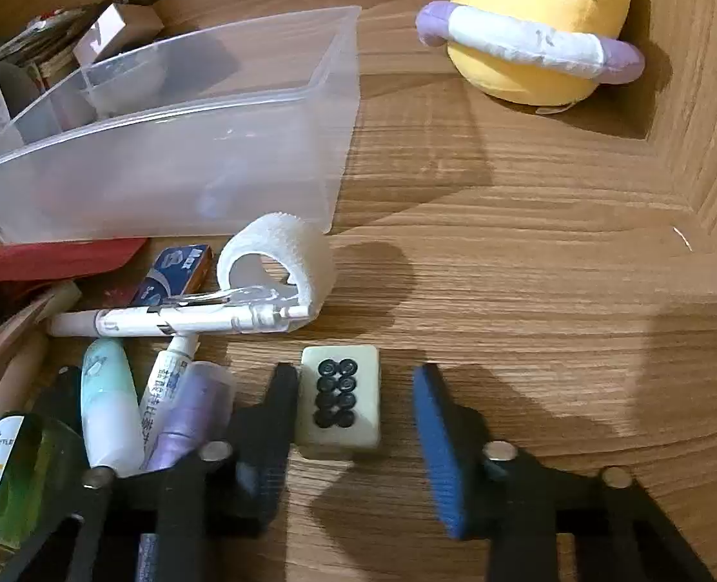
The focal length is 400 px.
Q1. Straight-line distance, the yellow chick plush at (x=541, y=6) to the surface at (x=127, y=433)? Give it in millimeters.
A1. 269 millimeters

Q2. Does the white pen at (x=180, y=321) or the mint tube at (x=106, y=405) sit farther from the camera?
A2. the white pen

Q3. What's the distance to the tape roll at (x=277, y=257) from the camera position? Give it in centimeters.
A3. 12.3 centimeters

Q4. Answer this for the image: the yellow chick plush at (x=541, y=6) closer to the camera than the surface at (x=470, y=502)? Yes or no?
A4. no

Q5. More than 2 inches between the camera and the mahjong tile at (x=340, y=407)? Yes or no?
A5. yes

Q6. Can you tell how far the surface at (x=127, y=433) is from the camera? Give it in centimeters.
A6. 10.0 centimeters

